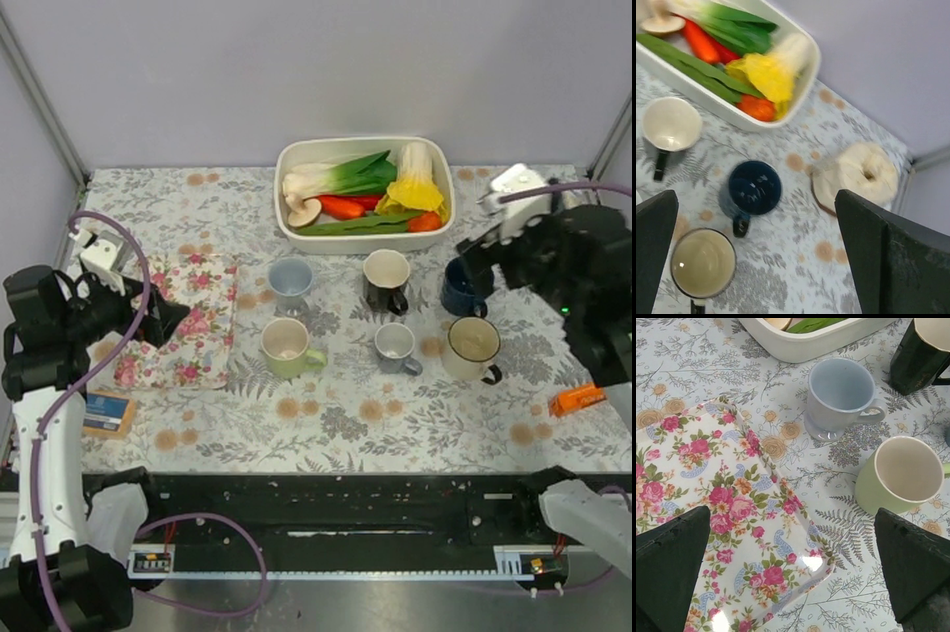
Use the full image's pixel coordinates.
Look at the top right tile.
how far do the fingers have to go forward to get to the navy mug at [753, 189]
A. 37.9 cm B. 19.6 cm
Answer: B
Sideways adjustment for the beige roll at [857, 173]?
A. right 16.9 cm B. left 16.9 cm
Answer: A
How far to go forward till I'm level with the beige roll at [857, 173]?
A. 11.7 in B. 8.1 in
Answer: B
